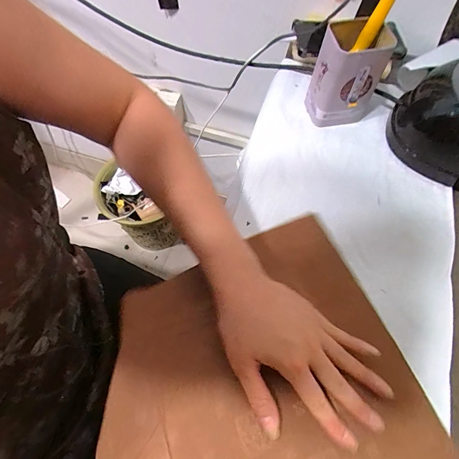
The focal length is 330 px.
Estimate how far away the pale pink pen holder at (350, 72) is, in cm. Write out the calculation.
Endpoints: (366, 17), (325, 127)
True size ≈ 15.0 cm
Size in pixels = √((366 − 325)² + (127 − 17)²) = 117 px
Distance from the camera = focal length × true size ÷ size in pixels = 330 × 15.0 ÷ 117 = 42.3 cm
